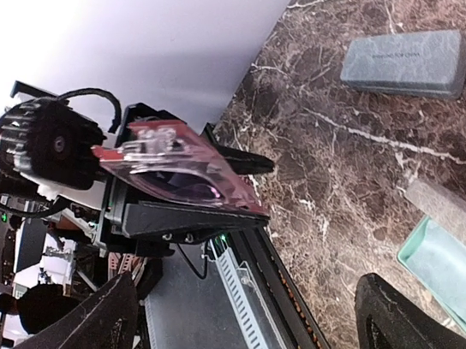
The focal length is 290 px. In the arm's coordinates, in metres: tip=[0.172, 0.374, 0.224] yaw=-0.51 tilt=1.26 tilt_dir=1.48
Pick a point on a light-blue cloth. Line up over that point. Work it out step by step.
Light-blue cloth: pixel (459, 289)
Spot straight below the gripper: (434, 287)
Offset right in the picture ≈ 0.022 m
Offset up in the picture ≈ -0.008 m
Picture right, in the arm's axes = (cos(yaw), sin(yaw)) = (cos(-0.51), sin(-0.51)) = (0.873, -0.488)
Picture up, in the arm's axes = (-sin(yaw), cos(yaw)) = (0.488, 0.873)
Move = offset right × picture right + offset up × picture up = 0.022 × (0.873, -0.488) + (-0.008) × (0.488, 0.873) = (0.015, -0.018) m
New position = tip + move = (0.172, 0.374) + (0.015, -0.018) = (0.187, 0.356) m
Length of the move = √(0.015² + (-0.018)²) = 0.023 m
Lined up already (within 0.02 m)? 0.023 ≥ 0.02, so no
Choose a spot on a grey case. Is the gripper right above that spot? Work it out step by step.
Grey case: pixel (422, 64)
Spot straight below the gripper: (434, 287)
Offset right in the picture ≈ 0.067 m, after correcting for the viewing angle (in raw pixels, the point is left of the landing spot)
Offset up in the picture ≈ 0.205 m
Picture right, in the arm's axes = (cos(yaw), sin(yaw)) = (cos(-0.51), sin(-0.51)) = (0.873, -0.488)
Picture up, in the arm's axes = (-sin(yaw), cos(yaw)) = (0.488, 0.873)
Move = offset right × picture right + offset up × picture up = 0.067 × (0.873, -0.488) + 0.205 × (0.488, 0.873) = (0.159, 0.146) m
New position = tip + move = (0.172, 0.374) + (0.159, 0.146) = (0.331, 0.520) m
Length of the move = √(0.159² + 0.146²) = 0.216 m
Lined up (within 0.02 m)? 0.216 ≥ 0.02, so no
